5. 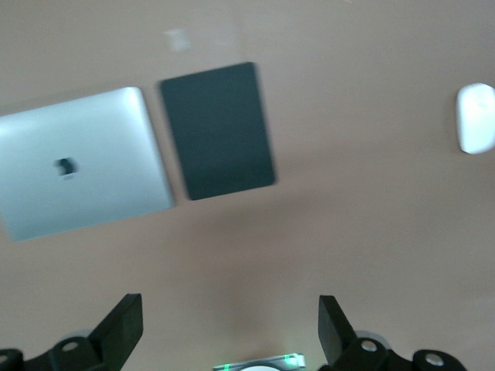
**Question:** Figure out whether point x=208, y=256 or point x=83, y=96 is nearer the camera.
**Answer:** point x=83, y=96

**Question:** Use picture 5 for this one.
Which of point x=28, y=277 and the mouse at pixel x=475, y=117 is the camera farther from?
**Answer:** point x=28, y=277

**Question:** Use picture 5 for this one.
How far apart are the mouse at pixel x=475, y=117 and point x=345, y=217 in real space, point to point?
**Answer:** ~27 cm

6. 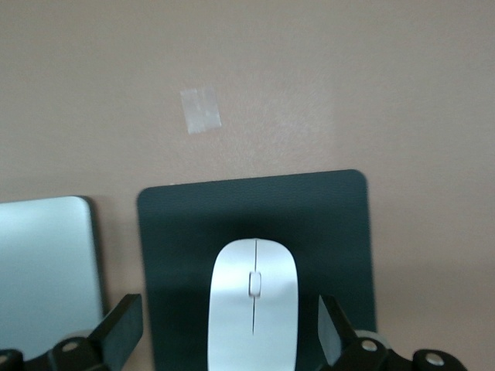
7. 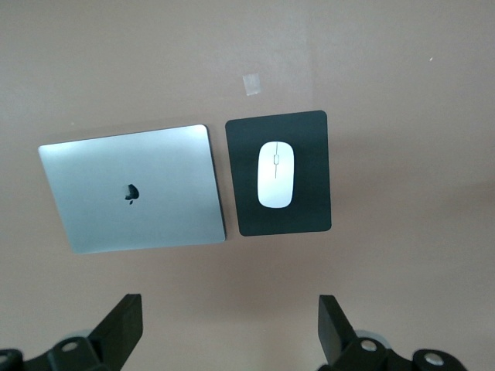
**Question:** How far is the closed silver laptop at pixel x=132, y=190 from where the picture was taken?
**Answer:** ~52 cm

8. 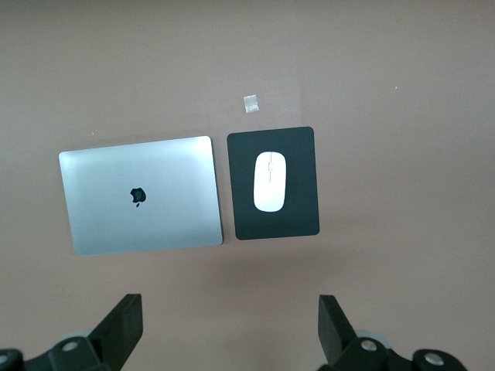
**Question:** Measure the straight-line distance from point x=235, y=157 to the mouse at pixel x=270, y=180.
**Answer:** ~8 cm

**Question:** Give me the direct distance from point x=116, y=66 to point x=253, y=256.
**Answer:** ~45 cm

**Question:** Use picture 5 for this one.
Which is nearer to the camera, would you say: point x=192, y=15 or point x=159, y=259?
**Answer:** point x=192, y=15

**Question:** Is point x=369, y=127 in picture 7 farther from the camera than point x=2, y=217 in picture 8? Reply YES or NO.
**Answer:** NO

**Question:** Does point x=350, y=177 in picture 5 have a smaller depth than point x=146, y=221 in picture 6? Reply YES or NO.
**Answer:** NO

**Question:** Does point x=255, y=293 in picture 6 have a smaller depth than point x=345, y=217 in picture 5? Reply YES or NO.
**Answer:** YES

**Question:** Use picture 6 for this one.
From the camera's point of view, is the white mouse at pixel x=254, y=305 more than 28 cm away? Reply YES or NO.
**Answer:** NO

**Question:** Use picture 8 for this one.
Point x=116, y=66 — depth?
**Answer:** ~56 cm

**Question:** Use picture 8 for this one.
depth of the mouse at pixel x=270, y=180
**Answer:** ~56 cm

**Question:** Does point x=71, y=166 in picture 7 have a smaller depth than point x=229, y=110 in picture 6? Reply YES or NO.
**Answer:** NO

